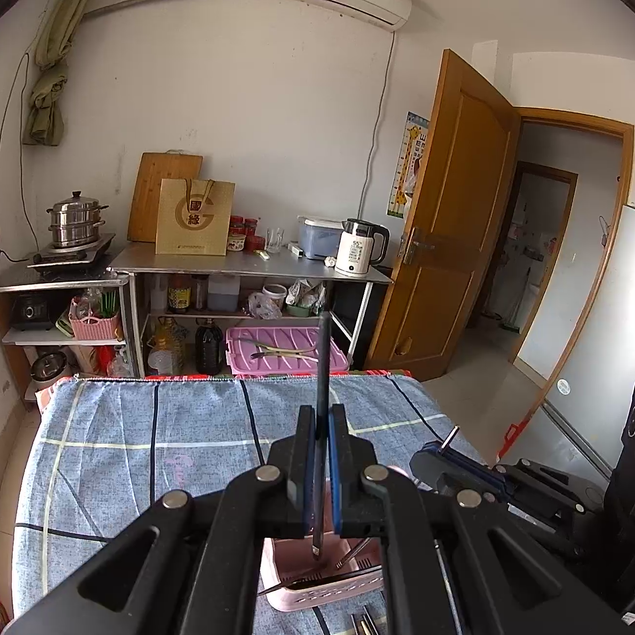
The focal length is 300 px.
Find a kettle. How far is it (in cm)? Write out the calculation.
Pixel: (354, 252)
Endpoints: (357, 275), (367, 221)
Apparent span = sqrt((367 - 357)^2 + (275 - 221)^2) = 55 px
Physical span: about 23.5 cm
Depth = focal length * physical span / apparent span = 300 * 23.5 / 55 = 128.2 cm
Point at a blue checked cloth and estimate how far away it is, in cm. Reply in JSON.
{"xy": [113, 446], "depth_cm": 35.0}
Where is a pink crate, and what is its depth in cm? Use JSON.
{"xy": [92, 327], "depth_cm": 92.1}
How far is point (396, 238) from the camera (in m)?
1.655
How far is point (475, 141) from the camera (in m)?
1.136
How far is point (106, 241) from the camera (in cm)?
98.4
